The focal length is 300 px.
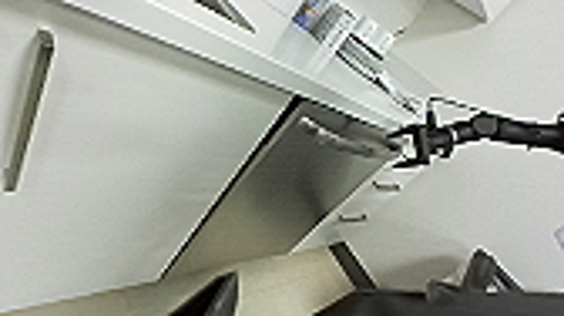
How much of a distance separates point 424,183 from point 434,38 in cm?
72.2

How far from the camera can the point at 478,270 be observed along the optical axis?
1.027m

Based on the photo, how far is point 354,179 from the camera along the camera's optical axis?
112.0 centimetres

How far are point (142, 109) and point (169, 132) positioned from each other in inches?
2.82

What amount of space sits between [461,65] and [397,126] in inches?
31.38

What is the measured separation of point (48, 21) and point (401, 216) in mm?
1589

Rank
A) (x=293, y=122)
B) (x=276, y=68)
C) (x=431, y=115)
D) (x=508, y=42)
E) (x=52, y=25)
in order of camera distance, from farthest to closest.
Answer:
(x=508, y=42) → (x=431, y=115) → (x=293, y=122) → (x=276, y=68) → (x=52, y=25)

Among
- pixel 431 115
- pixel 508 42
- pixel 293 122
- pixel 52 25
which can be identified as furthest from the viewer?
pixel 508 42

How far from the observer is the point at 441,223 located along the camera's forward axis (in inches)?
57.68

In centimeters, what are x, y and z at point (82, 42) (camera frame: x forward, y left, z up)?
(36.2, 23.6, 13.8)

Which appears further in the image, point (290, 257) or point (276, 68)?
point (290, 257)

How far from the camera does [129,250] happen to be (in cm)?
76.8

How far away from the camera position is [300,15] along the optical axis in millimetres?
1205

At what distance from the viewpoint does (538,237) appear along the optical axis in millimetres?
1247

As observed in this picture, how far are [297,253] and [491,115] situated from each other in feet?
3.654

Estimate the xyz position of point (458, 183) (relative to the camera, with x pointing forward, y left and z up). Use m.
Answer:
(1.427, -0.825, -0.116)

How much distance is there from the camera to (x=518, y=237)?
1.286 meters

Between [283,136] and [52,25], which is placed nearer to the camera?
[52,25]

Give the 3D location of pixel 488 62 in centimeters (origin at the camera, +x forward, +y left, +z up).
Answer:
(137.7, -93.3, 43.5)

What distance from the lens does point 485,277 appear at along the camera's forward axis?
0.993 metres

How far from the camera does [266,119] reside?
0.634m

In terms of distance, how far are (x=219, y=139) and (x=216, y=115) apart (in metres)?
0.067
